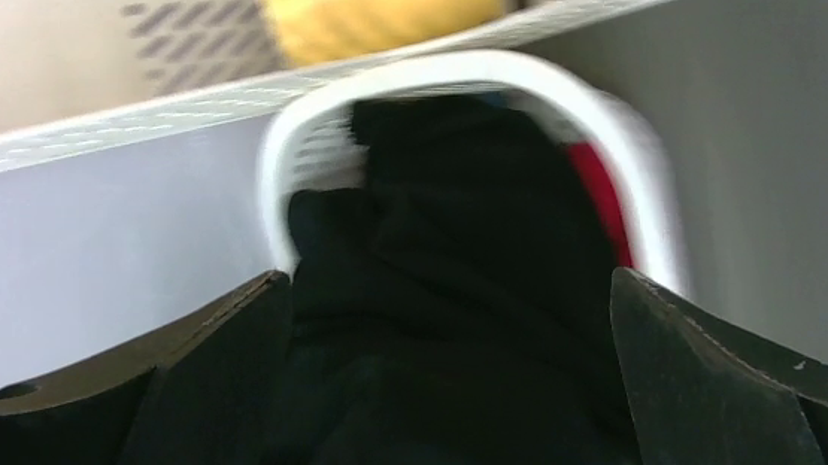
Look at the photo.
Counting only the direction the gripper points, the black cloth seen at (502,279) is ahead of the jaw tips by six centimetres.
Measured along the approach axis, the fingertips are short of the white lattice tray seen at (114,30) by sixteen centimetres.
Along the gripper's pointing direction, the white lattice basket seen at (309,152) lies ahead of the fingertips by sixteen centimetres.
